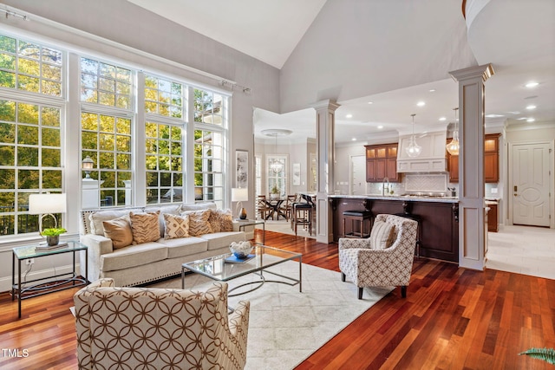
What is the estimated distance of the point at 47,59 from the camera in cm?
373

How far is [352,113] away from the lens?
273 inches

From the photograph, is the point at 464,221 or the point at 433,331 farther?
the point at 464,221

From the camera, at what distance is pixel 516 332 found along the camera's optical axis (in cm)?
244

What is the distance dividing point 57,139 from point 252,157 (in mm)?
3555

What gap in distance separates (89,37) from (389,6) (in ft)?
15.9

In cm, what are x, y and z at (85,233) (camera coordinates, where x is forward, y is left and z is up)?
(371, 252, -64)

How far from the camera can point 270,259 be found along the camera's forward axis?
3.19 meters

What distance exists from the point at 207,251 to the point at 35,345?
80.8 inches

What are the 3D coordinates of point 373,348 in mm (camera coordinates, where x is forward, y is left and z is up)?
(2201, -745, -1274)

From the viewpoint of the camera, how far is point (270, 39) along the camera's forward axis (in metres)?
6.07

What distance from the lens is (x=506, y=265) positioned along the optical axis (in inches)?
169

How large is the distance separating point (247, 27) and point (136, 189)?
3756 millimetres

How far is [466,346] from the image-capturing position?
224 cm

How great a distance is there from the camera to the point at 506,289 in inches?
133

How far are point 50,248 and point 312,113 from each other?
5.59 metres

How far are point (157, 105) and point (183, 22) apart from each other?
1.57 metres

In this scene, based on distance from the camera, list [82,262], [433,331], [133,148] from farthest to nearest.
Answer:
[133,148]
[82,262]
[433,331]

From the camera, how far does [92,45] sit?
13.2ft

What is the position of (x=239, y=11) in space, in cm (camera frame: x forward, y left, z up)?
(525, 70, 322)

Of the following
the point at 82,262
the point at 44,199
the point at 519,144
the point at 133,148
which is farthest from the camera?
the point at 519,144

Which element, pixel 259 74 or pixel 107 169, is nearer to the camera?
pixel 107 169

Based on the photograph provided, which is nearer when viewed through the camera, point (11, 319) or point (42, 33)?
point (11, 319)
